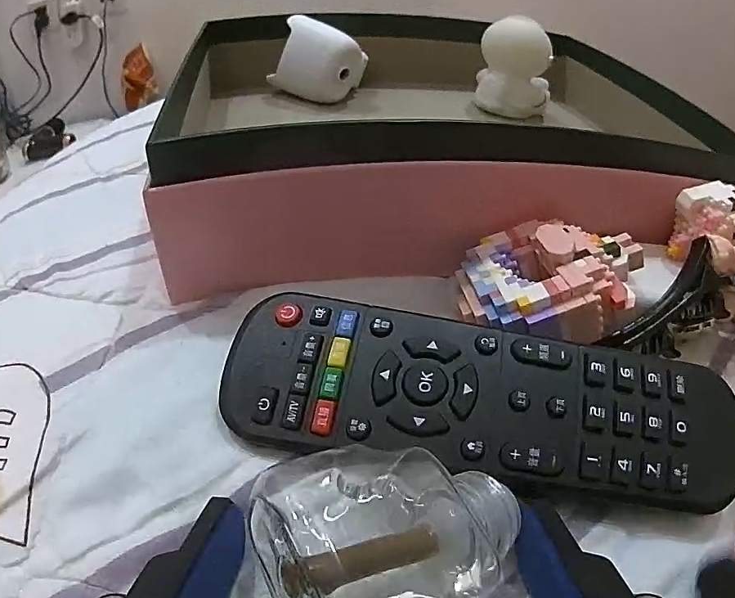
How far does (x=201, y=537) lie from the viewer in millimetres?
89

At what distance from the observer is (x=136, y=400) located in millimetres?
132

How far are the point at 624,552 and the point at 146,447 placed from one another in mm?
127

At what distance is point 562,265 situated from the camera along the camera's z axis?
5.75 inches

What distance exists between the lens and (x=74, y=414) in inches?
4.96

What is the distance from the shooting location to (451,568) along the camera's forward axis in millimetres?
89

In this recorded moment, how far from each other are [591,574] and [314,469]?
64 mm

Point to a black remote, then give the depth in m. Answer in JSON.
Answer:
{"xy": [470, 404], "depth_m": 0.122}

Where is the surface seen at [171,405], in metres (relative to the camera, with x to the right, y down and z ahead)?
(-0.055, 0.028, 0.131)

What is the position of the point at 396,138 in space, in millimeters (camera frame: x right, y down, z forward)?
(8, -49, 147)

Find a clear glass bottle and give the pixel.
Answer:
(380, 568)

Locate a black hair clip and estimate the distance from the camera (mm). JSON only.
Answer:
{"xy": [674, 306], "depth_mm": 150}

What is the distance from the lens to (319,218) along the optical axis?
6.20 inches

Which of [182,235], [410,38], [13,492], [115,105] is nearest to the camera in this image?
[13,492]

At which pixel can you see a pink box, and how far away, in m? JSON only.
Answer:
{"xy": [388, 216], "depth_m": 0.162}

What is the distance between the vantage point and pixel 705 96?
1217mm

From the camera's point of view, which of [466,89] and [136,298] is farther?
[466,89]

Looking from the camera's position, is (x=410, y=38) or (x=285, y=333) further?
(x=410, y=38)

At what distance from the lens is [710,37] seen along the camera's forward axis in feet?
3.560

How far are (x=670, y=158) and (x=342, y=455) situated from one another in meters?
0.165
